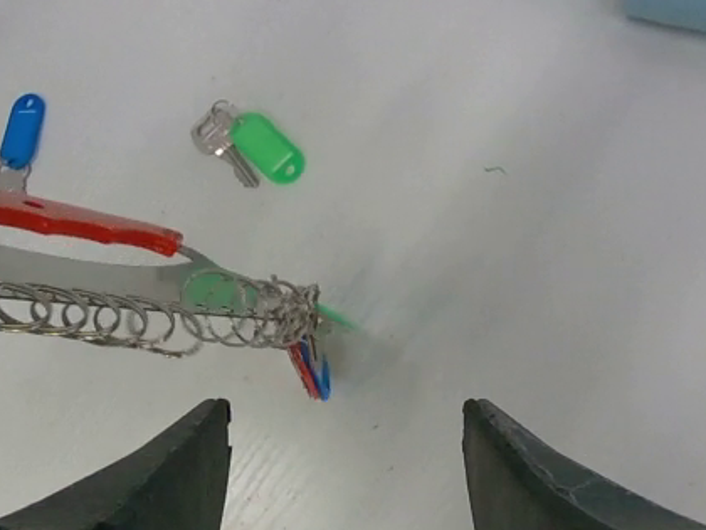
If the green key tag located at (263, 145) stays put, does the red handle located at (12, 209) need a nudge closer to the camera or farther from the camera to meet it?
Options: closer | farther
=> farther
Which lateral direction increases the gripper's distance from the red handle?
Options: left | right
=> right
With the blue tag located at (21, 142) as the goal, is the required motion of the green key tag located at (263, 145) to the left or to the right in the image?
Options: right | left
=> left
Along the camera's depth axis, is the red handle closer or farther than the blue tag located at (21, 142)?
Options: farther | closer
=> closer
